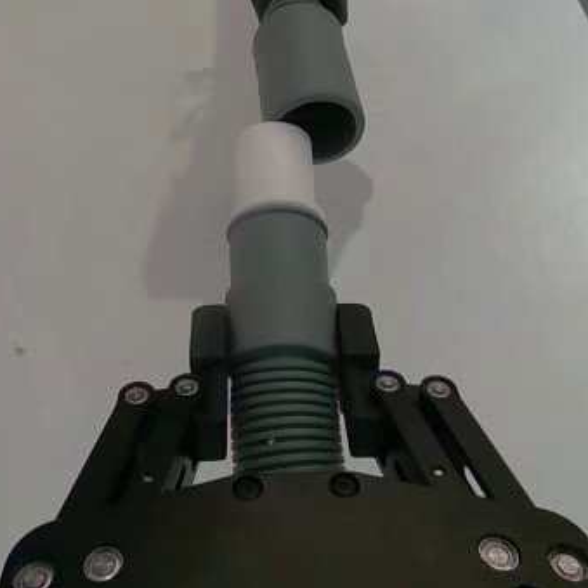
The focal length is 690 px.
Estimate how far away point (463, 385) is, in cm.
28.6
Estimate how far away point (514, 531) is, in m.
0.103
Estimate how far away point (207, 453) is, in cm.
14.9
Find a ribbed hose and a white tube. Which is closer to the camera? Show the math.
Ribbed hose: at (283, 396), depth ~ 14.9 cm
White tube: at (271, 151), depth ~ 18.0 cm
Depths: 14.9 < 18.0
Closer: ribbed hose
